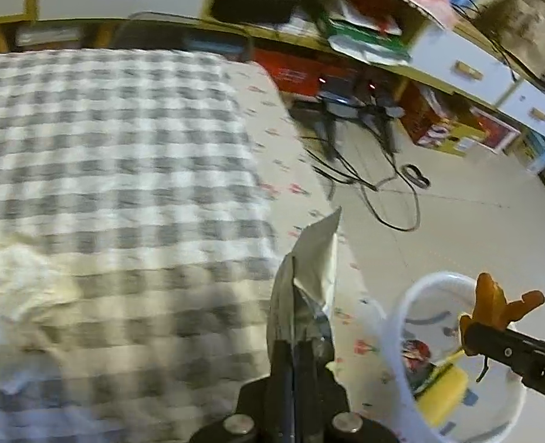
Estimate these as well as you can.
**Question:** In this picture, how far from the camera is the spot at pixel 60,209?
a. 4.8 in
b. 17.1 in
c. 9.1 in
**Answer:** c

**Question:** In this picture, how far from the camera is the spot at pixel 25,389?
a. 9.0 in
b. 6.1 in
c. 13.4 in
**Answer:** b

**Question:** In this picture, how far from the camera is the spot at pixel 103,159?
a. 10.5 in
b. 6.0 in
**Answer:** a

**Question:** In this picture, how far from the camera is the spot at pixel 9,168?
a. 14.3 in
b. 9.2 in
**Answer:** b

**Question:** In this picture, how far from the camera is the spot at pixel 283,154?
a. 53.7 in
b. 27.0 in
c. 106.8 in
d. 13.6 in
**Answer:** d

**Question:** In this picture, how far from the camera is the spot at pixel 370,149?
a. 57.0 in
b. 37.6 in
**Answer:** b

